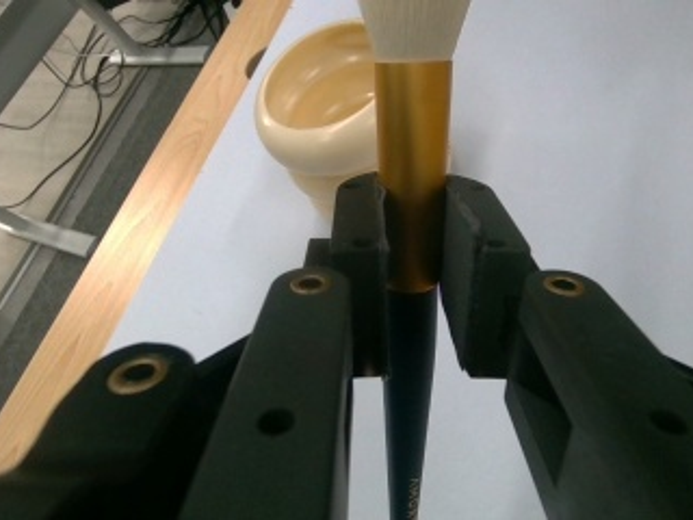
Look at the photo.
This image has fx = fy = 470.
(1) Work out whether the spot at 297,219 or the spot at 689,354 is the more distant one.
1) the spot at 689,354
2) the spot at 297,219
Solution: 2
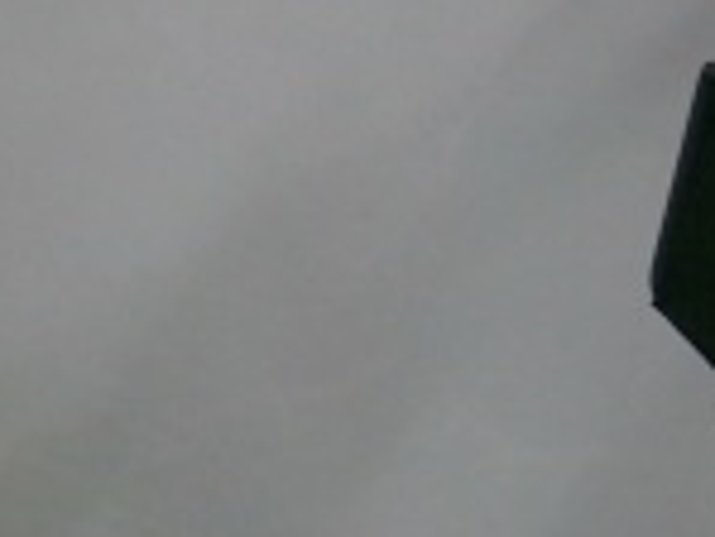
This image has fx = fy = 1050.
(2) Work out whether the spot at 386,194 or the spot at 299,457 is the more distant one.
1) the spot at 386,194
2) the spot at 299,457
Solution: 1
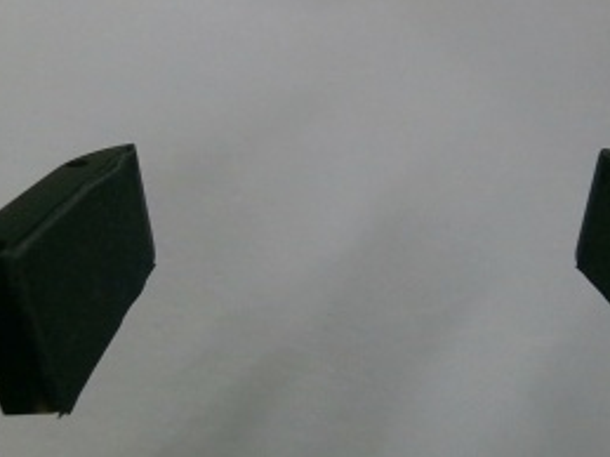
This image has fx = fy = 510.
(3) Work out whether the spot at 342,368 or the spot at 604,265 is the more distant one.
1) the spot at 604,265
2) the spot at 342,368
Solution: 2
